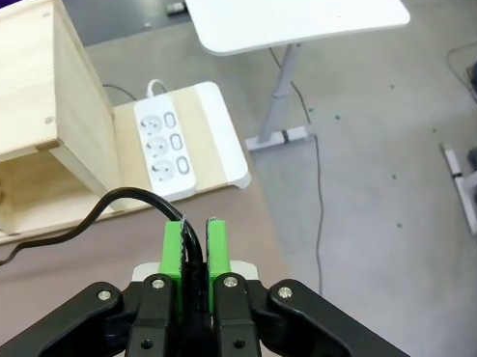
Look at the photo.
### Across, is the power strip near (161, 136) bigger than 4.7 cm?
yes

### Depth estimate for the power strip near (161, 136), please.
0.565 m

